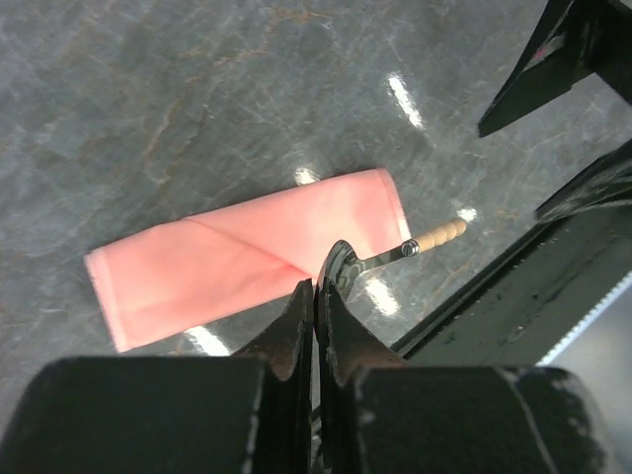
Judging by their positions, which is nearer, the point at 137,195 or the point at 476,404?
the point at 476,404

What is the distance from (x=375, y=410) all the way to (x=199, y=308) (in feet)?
0.929

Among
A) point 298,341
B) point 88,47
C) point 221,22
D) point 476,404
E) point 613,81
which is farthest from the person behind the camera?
point 221,22

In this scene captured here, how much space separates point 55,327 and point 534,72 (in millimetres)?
368

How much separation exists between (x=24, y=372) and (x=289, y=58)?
1.043ft

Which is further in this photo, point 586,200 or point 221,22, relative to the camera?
point 221,22

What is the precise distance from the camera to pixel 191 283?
29.5 centimetres

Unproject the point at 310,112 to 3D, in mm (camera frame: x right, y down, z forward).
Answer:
(-10, -109, 335)

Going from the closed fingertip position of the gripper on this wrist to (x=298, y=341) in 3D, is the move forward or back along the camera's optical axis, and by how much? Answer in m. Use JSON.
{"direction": "back", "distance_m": 0.061}

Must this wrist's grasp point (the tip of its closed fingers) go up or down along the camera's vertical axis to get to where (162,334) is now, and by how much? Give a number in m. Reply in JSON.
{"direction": "down", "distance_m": 0.052}

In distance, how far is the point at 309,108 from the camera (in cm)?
33.4

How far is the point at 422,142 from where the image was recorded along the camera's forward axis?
0.373m

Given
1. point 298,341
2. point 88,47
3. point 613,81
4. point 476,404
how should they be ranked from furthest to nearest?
point 88,47 → point 613,81 → point 298,341 → point 476,404

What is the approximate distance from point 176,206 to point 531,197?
1.200 feet

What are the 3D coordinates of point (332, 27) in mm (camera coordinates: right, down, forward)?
(9, -184, 335)

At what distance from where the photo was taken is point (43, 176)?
0.902 feet

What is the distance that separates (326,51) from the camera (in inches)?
13.21

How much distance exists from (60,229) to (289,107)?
7.90 inches

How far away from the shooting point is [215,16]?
304 mm

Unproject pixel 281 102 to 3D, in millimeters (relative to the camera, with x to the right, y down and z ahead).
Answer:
(-34, -115, 326)

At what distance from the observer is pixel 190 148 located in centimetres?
30.6

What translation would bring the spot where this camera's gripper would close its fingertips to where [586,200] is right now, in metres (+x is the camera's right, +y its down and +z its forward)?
(0.144, -0.039, 0.057)

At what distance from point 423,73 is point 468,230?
16.2 centimetres

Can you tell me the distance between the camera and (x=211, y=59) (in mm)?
306

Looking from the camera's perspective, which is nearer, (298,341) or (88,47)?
(298,341)

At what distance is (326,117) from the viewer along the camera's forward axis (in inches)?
13.37

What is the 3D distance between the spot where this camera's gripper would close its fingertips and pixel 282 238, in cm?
16.6
